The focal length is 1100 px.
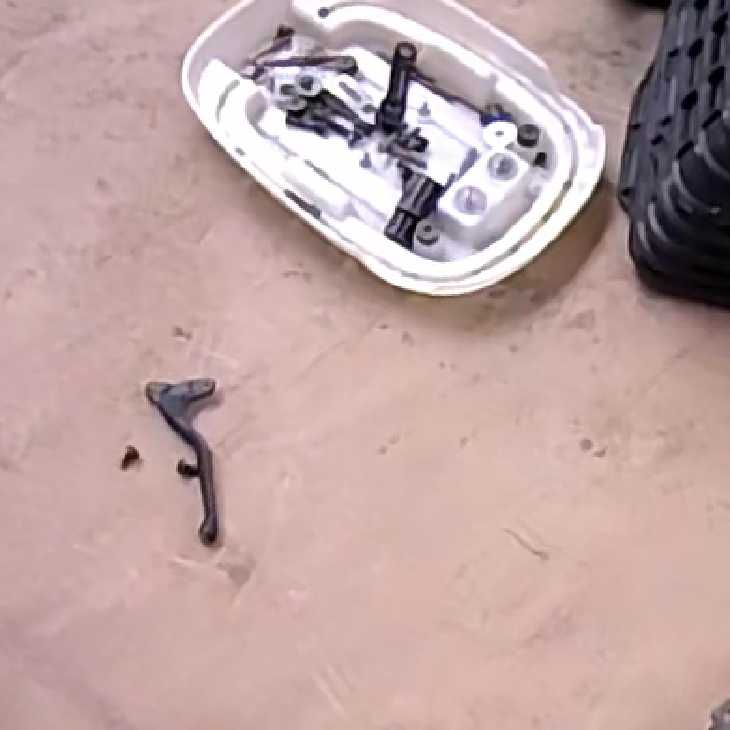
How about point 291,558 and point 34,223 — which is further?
point 34,223

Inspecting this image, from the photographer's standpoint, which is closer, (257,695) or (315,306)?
(257,695)

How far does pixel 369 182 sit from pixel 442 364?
186 millimetres

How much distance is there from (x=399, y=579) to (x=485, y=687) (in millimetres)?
98

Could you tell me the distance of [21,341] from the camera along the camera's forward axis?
0.910 metres

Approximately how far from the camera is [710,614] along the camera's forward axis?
2.621 ft

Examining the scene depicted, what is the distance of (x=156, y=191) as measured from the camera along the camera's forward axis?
99.8cm

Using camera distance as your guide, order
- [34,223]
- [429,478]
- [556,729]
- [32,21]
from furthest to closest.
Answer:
[32,21] > [34,223] > [429,478] > [556,729]

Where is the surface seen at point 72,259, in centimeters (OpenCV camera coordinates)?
(-25.3, -9.1, 96.0)

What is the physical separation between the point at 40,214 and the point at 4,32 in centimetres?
24.2

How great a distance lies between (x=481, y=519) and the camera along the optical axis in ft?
2.738

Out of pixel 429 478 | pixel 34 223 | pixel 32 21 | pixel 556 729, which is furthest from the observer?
pixel 32 21

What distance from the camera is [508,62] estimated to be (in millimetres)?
1028

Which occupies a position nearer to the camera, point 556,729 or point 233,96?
point 556,729

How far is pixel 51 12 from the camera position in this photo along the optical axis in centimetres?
111.8

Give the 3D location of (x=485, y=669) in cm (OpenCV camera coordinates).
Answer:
(8.5, 21.4, 78.0)

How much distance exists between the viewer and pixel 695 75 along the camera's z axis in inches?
34.92

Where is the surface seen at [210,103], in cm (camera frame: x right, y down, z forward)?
(-13.9, -23.6, 99.7)

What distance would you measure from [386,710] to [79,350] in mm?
379

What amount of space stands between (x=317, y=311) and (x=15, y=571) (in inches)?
12.17

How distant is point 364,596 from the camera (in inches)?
31.61

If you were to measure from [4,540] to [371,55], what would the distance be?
0.556m

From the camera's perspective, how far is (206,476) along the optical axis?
0.845 m
